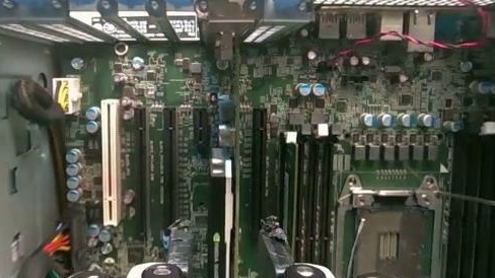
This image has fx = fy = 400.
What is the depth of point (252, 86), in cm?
27.8
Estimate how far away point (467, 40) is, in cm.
27.4
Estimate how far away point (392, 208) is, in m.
0.28
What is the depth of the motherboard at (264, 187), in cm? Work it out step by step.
True size ≈ 28.5 cm
Edges: (71, 204), (470, 169)
Size in the image = √((470 − 71)² + (204 − 169)²) = 401 px
Depth = focal length × true size / size in the image = 400 × 28.5 / 401 = 28.4 cm
